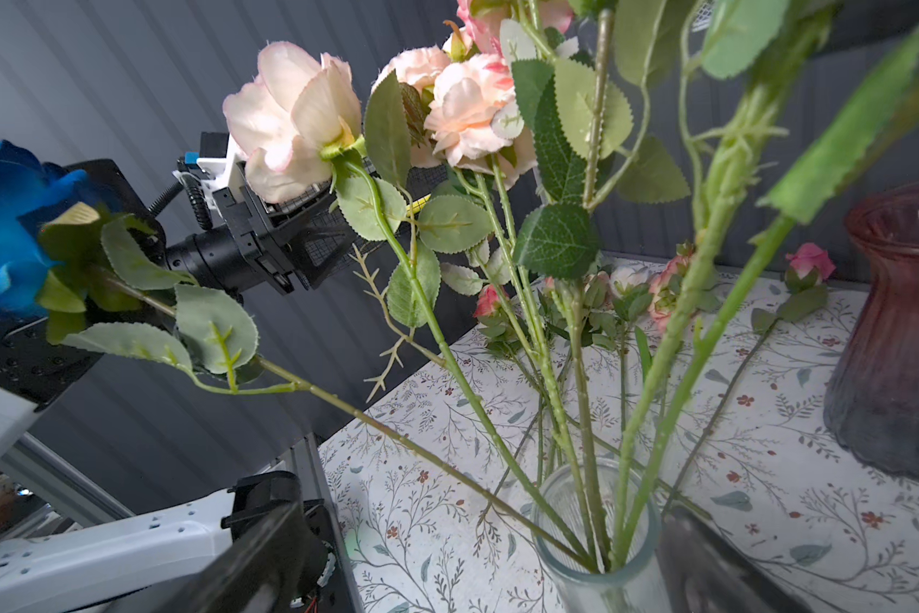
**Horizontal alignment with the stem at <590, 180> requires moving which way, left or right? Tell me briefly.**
Should be right.

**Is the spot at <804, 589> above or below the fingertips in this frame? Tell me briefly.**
The spot at <804, 589> appears below the fingertips in the frame.

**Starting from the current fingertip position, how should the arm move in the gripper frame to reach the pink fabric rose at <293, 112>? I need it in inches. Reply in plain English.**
About 3.9 inches to the left, 3.6 inches up and 6.4 inches forward.

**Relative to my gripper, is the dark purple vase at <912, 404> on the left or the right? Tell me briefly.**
Right for the dark purple vase at <912, 404>.

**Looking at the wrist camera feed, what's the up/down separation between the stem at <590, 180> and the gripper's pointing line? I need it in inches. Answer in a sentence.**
I'd say 2.5 inches up.

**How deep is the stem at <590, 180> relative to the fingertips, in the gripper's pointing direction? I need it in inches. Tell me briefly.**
Roughly 4.5 inches ahead of the tips.

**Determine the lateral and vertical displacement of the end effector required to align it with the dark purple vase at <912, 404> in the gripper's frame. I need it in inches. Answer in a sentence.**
To line the gripper up with the dark purple vase at <912, 404> in its own frame, it should move 13.1 inches to the right and 3.7 inches down.

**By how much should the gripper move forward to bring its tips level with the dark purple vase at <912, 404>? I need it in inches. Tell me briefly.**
Looks like 6.2 inches.

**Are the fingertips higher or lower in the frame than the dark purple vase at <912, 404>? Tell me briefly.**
In the frame, the fingertips appear lower than the dark purple vase at <912, 404>.

